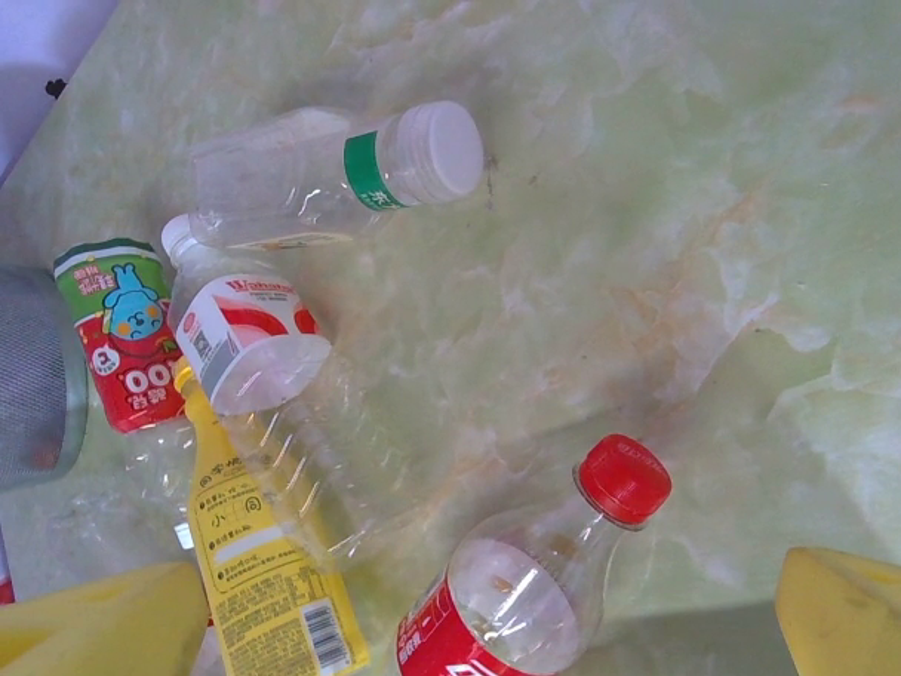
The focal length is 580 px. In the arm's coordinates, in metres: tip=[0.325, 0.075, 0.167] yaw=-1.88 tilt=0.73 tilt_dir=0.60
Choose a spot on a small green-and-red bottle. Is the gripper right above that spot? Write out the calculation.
Small green-and-red bottle: at (119, 334)
Where the gripper would land: (722, 443)
Offset right in the picture ~ -0.346 m
Offset up in the picture ~ 0.055 m
Picture right, in the arm's axes = (cos(yaw), sin(yaw)) = (cos(-1.88), sin(-1.88)) = (-0.304, -0.953)
Picture up, in the arm's axes = (-sin(yaw), cos(yaw)) = (0.953, -0.304)
Move = offset right * picture right + offset up * picture up = -0.346 * (-0.304, -0.953) + 0.055 * (0.953, -0.304) = (0.158, 0.313) m
Target = tip + move = (0.325, 0.075) + (0.158, 0.313) = (0.483, 0.388) m
Distance to move = sqrt(0.158**2 + 0.313**2) = 0.351 m
Lined up (within 0.02 m)? 0.351 >= 0.02, so no
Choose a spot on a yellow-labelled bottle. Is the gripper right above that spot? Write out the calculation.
Yellow-labelled bottle: at (267, 586)
Where the gripper would land: (722, 443)
Offset right in the picture ~ -0.197 m
Offset up in the picture ~ -0.074 m
Picture right, in the arm's axes = (cos(yaw), sin(yaw)) = (cos(-1.88), sin(-1.88)) = (-0.304, -0.953)
Picture up, in the arm's axes = (-sin(yaw), cos(yaw)) = (0.953, -0.304)
Move = offset right * picture right + offset up * picture up = -0.197 * (-0.304, -0.953) + (-0.074) * (0.953, -0.304) = (-0.011, 0.210) m
Target = tip + move = (0.325, 0.075) + (-0.011, 0.210) = (0.314, 0.285) m
Distance to move = sqrt((-0.011)**2 + 0.210**2) = 0.210 m
Lined up (within 0.02 m)? 0.210 >= 0.02, so no
